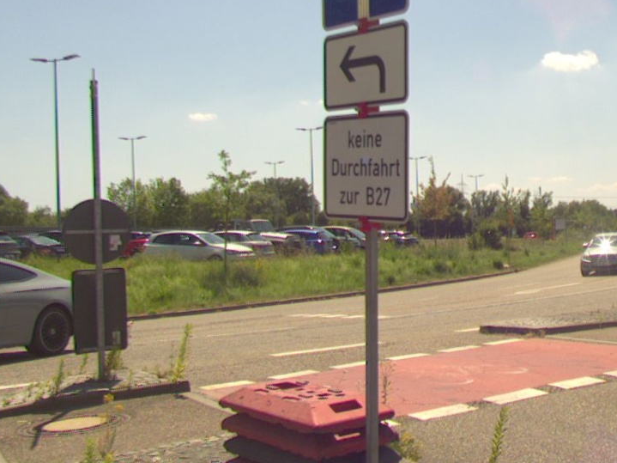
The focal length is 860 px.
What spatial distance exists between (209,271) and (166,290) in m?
2.62

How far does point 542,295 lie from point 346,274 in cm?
955

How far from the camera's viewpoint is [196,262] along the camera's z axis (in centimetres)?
3000

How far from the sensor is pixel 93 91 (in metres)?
8.43

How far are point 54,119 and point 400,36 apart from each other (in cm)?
4486

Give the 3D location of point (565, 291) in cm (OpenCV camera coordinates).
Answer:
(651, 153, 2118)

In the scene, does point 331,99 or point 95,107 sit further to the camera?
point 95,107

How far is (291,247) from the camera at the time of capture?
3253 centimetres

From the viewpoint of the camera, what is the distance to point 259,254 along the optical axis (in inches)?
1071

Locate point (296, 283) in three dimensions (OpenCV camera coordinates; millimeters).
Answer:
(-274, 1520, 26956)

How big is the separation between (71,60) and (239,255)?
20.5m

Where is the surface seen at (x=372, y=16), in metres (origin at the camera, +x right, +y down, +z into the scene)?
(0.28, -0.91, 3.71)

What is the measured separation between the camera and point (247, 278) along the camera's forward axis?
26059 mm

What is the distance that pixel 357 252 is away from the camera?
1422 inches

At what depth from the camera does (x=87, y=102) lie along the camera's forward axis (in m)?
8.47

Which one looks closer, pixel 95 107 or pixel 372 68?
pixel 372 68

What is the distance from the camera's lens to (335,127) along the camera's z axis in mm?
3747

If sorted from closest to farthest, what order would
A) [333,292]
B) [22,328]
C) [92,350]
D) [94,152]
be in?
1. [94,152]
2. [22,328]
3. [92,350]
4. [333,292]

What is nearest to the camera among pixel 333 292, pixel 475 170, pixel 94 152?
pixel 475 170

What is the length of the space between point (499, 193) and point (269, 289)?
29613 millimetres

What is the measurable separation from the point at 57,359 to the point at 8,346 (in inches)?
24.7

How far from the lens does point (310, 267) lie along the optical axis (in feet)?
97.1

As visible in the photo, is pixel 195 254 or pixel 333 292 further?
pixel 195 254
